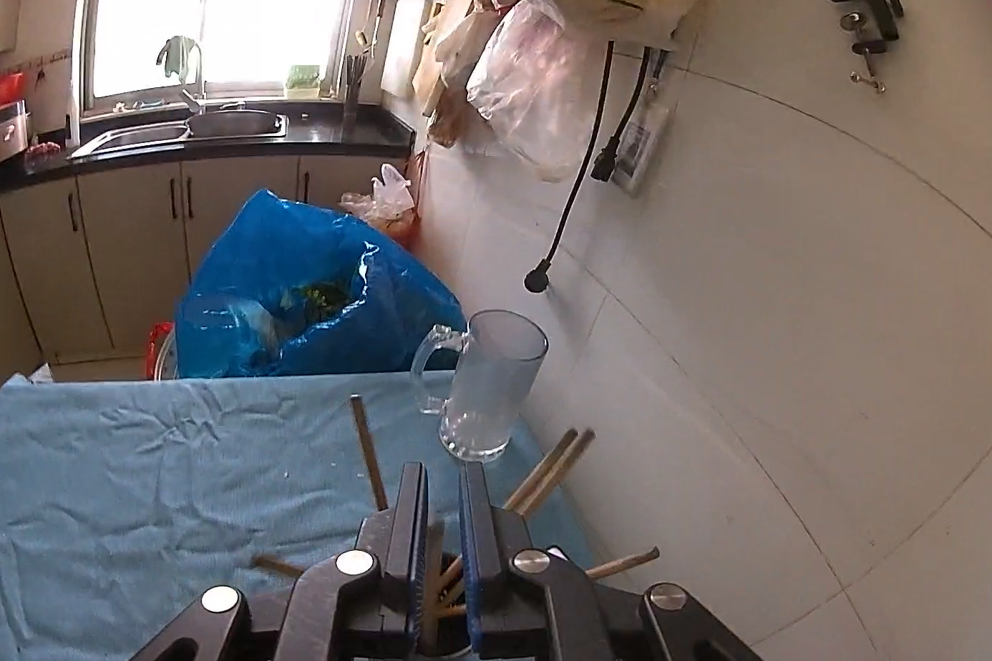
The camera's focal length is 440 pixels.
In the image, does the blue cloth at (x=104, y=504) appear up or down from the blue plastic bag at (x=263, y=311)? down
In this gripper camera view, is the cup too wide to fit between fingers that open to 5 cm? yep
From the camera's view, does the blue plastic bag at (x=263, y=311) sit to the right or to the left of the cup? left
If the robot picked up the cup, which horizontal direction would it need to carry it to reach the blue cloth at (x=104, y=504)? left
